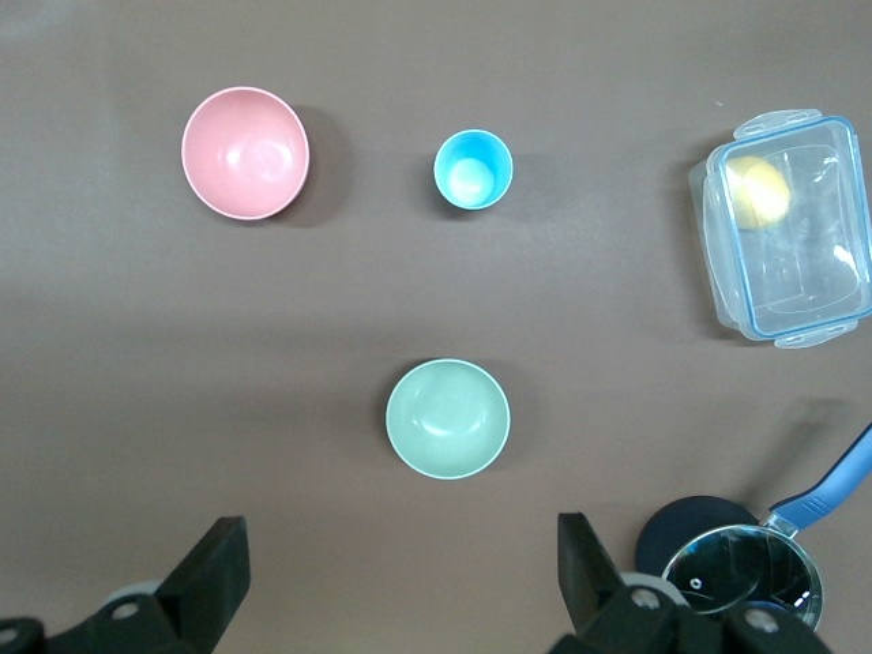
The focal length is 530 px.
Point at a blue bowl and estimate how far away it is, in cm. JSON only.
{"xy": [473, 169], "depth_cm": 58.8}
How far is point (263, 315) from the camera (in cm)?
61.9
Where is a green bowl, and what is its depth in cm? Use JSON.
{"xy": [446, 421], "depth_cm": 62.1}
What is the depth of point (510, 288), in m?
0.604
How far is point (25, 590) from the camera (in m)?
0.669
